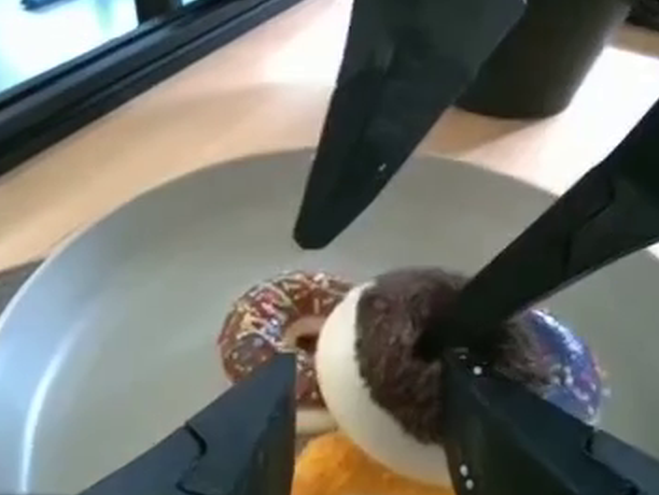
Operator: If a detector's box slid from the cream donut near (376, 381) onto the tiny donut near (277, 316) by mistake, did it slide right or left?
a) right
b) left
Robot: b
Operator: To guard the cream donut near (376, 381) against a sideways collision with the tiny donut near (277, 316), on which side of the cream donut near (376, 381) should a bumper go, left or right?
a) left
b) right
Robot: a
